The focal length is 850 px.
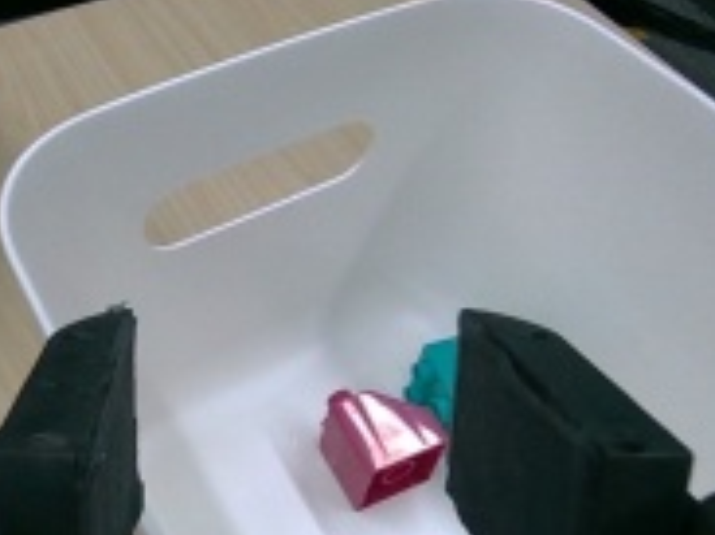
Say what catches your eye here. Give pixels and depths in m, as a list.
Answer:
- pink brick (373,439): 0.278 m

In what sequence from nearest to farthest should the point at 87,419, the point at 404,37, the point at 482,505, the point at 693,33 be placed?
the point at 87,419 < the point at 482,505 < the point at 404,37 < the point at 693,33

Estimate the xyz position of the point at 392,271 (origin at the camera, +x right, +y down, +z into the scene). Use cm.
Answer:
(1.2, 0.2, 33.9)

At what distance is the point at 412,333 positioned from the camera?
1.153ft

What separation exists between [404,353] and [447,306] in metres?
0.025

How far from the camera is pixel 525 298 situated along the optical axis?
318 mm

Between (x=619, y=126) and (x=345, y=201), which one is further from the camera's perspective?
(x=345, y=201)

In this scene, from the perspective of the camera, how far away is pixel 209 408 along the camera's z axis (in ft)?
1.040

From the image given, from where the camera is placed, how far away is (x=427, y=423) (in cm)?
28.9

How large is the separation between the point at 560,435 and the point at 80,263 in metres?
0.178

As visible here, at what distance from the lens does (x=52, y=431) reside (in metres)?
0.069

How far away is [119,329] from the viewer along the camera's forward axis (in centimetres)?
9.2

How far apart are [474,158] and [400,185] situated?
0.027 m

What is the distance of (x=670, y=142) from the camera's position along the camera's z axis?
254 millimetres

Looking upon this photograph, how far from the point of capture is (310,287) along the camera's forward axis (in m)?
0.323

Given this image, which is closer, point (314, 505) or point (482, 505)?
point (482, 505)

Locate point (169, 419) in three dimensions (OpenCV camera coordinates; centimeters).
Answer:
(-7.0, 5.7, 30.8)

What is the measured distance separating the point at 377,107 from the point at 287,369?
4.44 inches
